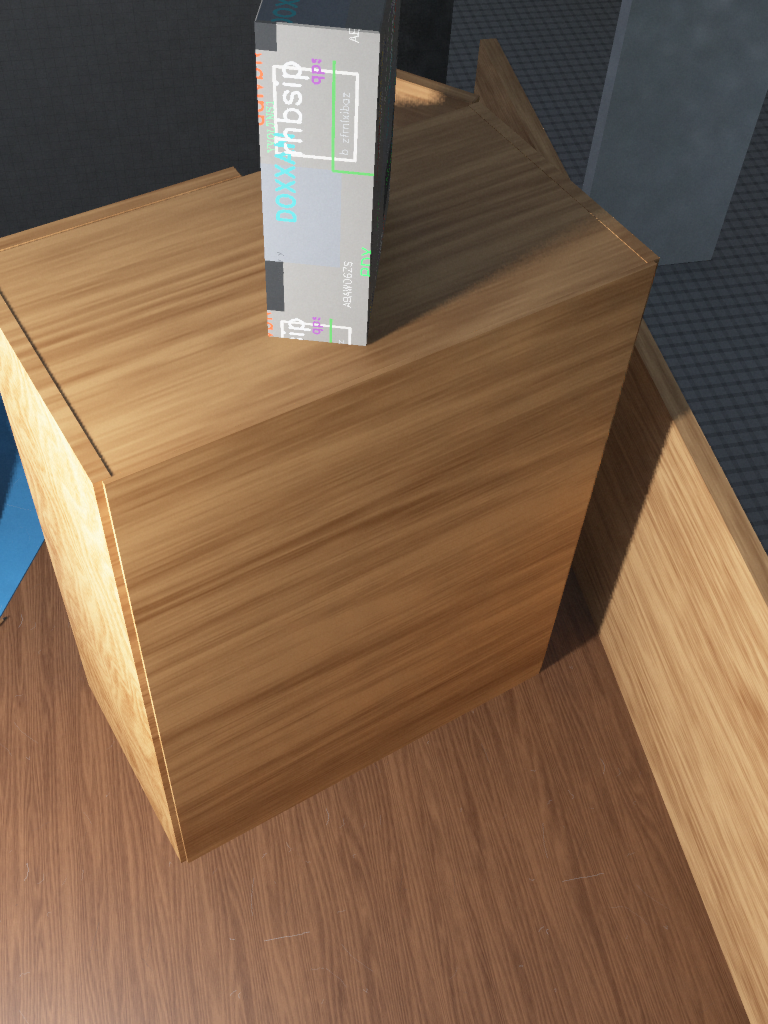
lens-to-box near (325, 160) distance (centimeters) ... 62.0
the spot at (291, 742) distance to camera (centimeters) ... 100.1
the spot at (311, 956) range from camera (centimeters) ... 101.3
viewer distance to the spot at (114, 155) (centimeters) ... 158.5
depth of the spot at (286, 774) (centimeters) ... 104.1
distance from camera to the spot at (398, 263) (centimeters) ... 77.5
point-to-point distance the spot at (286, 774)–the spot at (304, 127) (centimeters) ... 62.1
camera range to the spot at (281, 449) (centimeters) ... 70.6
